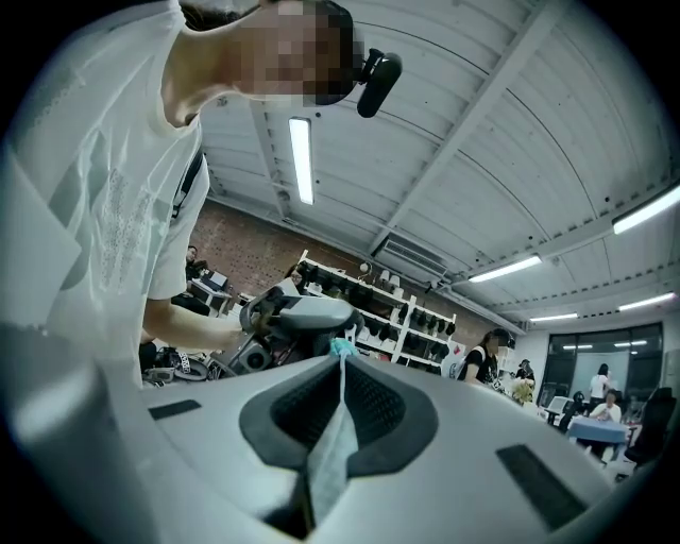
For my depth test, please say which of the point at <339, 292> and the point at <220, 268> is the farther object. Answer in a sentence. Of the point at <339, 292> and the point at <220, 268>, the one farther from the camera is the point at <220, 268>.
Tell me the depth offset from the point at <387, 172> to the point at <383, 216>. No need to be exact. Answer in a sentence. From the viewpoint, the point at <383, 216> is farther than the point at <387, 172> by approximately 0.8 m.
How much further from the camera does the point at <265, 164> appear to be than the point at <310, 158>? No need to be exact. Answer in a sentence. Relative to the point at <310, 158>, the point at <265, 164> is further back by 0.5 m.
Depth of the point at <421, 278> from the viewer? No need to be exact. Answer in a sentence. From the viewpoint of this photo, the point at <421, 278> is 3.3 m away.
What is the true 3D distance from the point at <421, 278> to the point at <339, 292>? No need to be exact. Answer in a sentence. The Euclidean distance from the point at <421, 278> to the point at <339, 292> measures 1.9 m.
Determine the distance from the point at <310, 158> to the point at <387, 172>. No need to be exact. Answer in a sentence. The point at <310, 158> and the point at <387, 172> are 0.9 m apart.
